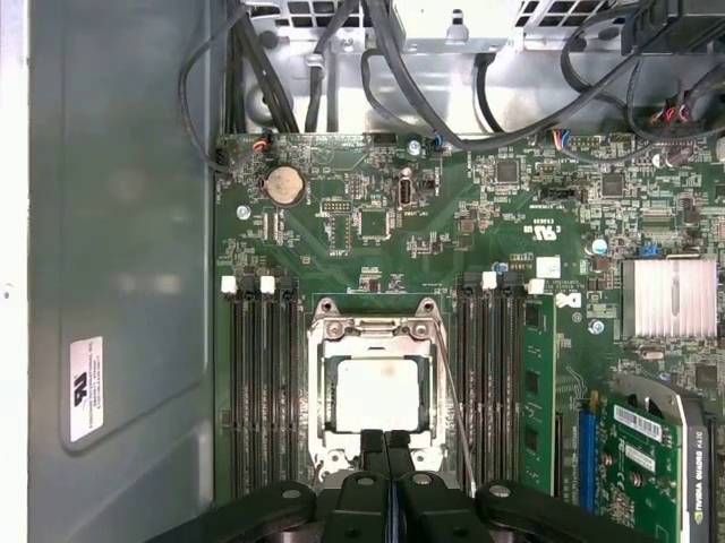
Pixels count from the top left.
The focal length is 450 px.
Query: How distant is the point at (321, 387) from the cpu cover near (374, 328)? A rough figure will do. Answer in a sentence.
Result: They're about 4 cm apart.
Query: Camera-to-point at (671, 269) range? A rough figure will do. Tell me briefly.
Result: 24 cm or so.
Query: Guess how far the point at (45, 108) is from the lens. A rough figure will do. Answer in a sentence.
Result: Its depth is about 11 cm.
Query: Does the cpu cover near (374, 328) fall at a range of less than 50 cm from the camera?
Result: Yes.
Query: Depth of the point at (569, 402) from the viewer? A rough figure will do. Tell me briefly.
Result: Somewhere near 25 cm.
